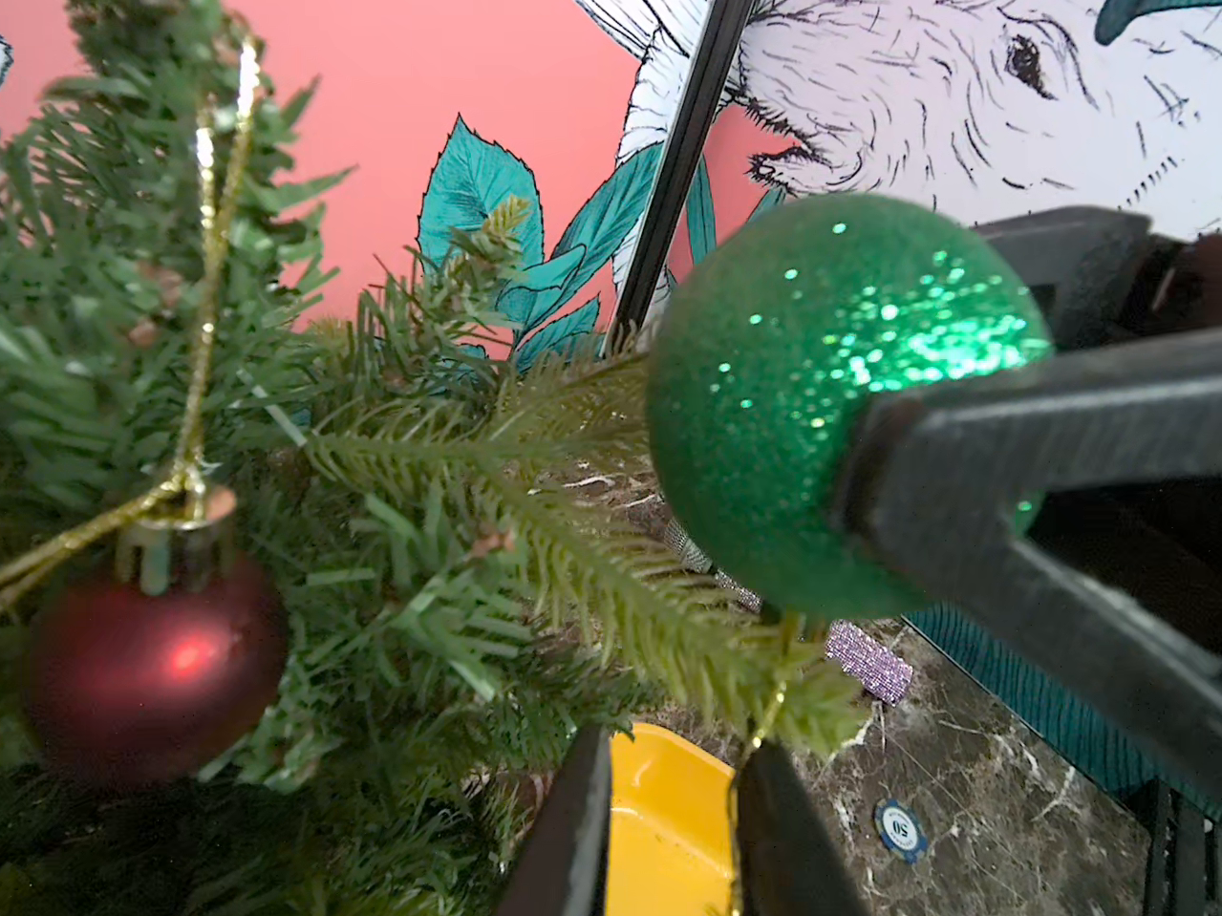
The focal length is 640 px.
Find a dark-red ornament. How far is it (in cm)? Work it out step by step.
Position in the image: (155, 670)
Edges: (91, 574), (214, 757)
Size in the image = sqrt((214 - 91)^2 + (757 - 574)^2) = 220 px
Physical size ≈ 2.6 cm
Depth = focal length * physical size / size in the image = 640 * 2.6 / 220 = 7.6 cm
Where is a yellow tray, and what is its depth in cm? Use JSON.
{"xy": [671, 828], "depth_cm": 39.5}
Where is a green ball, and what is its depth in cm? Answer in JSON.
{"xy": [849, 299], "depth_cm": 6.7}
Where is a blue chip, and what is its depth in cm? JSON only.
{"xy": [900, 832], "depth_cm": 46.1}
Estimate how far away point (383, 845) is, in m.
0.163
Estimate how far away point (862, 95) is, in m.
0.655
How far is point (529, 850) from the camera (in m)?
0.070
